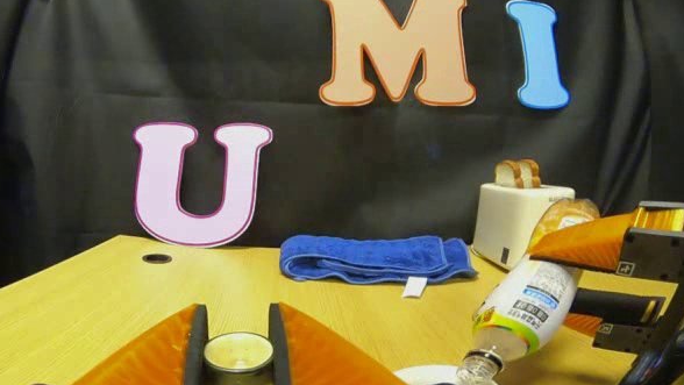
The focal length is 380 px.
Ranking the white toaster at column 513, row 219 and the teacup lid at column 239, row 353 by distance from the camera, which comes out farther?
Answer:
The white toaster
Please tell me the depth of the point at column 360, row 279 as seen from the camera. Roughly is fine. Say it as you would aloud.
Answer:
Fifty-seven centimetres
Is the point at column 143, row 373 farther from the camera than the point at column 308, row 100, or is it the other way around?
Answer:
The point at column 308, row 100
Find the distance between the folded blue towel at column 376, row 258 and the camera. Roughly is fine. Say it as you would aloud.
Answer:
Sixty-three centimetres
How much deeper does the point at column 424, row 227 sit in the image than the point at column 8, row 202? Roughly is fine. Say it as you would aloud.
Answer:
Thirty centimetres
How far back from the lens is the point at column 313, row 123? Roughly is fine. Say it as you would aloud.
Answer:
Seventy-three centimetres
What's the range from the camera to the point at column 129, row 228? Roughly is fine. Say it as you would aloud.
Answer:
Sixty-eight centimetres
